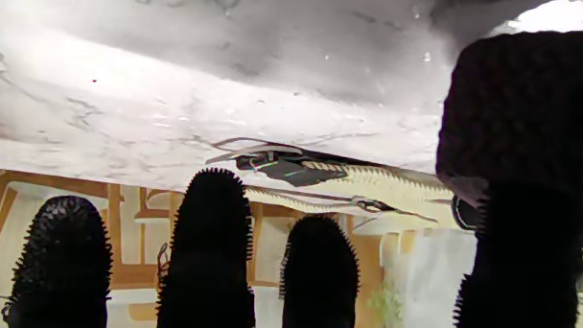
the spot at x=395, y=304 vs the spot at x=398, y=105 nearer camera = the spot at x=398, y=105
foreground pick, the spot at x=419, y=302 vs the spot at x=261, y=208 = the spot at x=261, y=208
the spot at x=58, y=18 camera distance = 125 mm
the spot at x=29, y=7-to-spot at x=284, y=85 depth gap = 48 mm
